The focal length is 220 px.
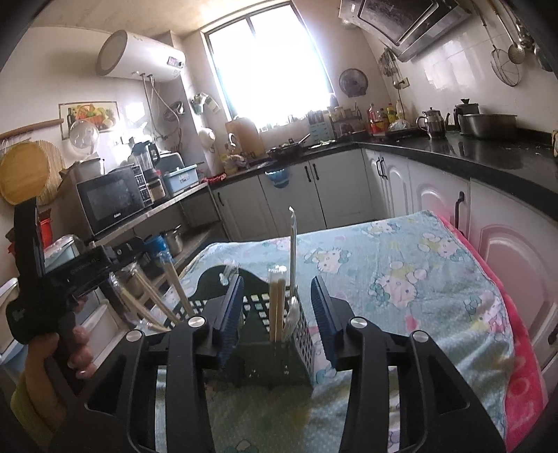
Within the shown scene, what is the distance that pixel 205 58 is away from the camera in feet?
5.717

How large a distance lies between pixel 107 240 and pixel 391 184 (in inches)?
55.77

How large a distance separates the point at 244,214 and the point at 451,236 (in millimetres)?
1586

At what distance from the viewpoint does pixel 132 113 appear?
132.6 centimetres

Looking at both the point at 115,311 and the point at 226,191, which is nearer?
the point at 115,311

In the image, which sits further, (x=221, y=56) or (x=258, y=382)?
(x=221, y=56)

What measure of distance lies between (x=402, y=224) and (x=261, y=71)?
223.5cm

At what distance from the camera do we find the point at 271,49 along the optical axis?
172.8 cm

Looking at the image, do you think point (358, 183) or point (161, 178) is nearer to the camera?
point (161, 178)

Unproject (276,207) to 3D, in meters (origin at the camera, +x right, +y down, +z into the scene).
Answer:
(-0.010, -0.181, 1.728)

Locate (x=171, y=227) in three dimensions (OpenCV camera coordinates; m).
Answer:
(-0.920, -0.019, 1.698)

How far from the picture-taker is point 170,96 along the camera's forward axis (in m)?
1.654

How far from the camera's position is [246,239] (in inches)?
75.00

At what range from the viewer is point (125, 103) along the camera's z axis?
4.043ft

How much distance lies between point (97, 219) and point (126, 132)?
996mm

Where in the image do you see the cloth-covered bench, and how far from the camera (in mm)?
[401, 279], 337 mm

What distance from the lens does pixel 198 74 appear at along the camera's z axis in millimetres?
1826

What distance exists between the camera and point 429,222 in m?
0.464
